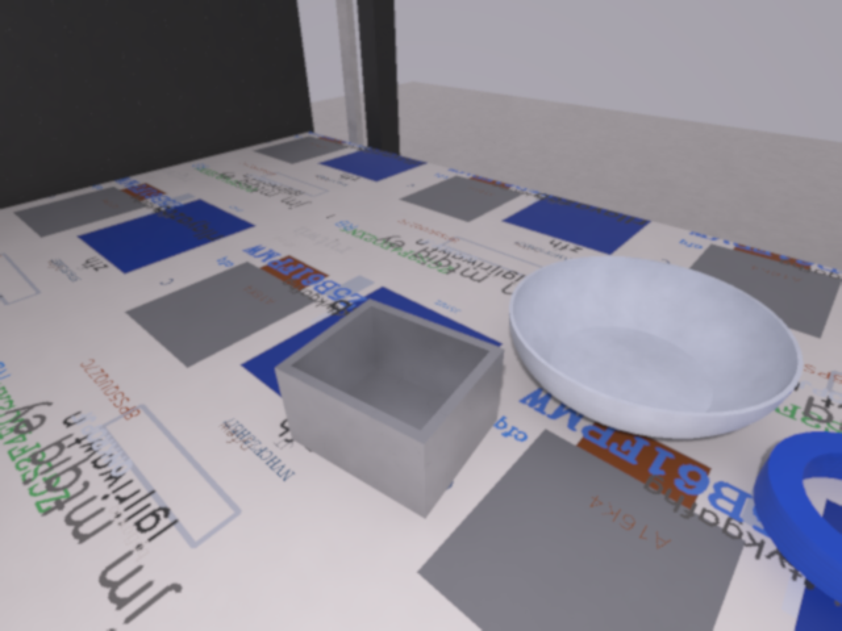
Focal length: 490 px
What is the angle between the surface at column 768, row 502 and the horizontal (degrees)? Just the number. 90
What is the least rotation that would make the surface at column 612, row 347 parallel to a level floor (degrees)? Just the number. 0
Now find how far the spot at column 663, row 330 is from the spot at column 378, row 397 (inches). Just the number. 10.1
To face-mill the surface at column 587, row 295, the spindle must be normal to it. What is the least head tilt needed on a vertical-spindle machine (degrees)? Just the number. 50
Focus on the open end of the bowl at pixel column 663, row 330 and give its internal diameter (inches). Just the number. 7.6
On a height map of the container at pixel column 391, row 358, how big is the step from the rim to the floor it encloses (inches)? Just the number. 2.3
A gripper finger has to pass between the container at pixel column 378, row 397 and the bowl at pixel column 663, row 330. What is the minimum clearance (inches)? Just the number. 0.9
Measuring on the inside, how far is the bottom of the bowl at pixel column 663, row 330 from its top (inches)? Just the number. 2.0
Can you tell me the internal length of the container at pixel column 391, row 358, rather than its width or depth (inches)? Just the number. 3.9
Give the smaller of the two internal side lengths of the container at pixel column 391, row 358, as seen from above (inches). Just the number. 3.2
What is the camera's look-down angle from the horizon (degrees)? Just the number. 35
